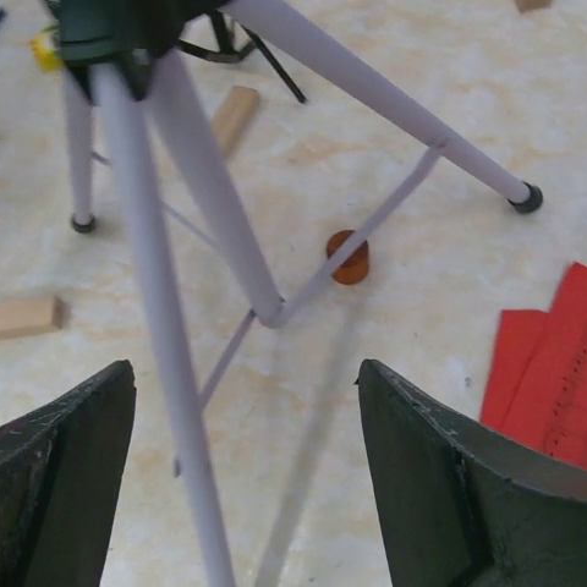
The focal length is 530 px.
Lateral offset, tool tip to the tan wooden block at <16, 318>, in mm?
187 mm left
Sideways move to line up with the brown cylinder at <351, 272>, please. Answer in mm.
68 mm right
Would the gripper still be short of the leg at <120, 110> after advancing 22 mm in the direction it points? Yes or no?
Yes
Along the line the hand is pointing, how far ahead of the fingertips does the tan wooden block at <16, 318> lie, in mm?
175 mm
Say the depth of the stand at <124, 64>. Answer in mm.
134 mm
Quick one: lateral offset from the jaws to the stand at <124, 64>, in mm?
31 mm left
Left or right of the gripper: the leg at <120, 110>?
Left
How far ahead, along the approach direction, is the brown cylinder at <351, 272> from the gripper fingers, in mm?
168 mm
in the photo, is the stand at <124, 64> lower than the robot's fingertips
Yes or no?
No
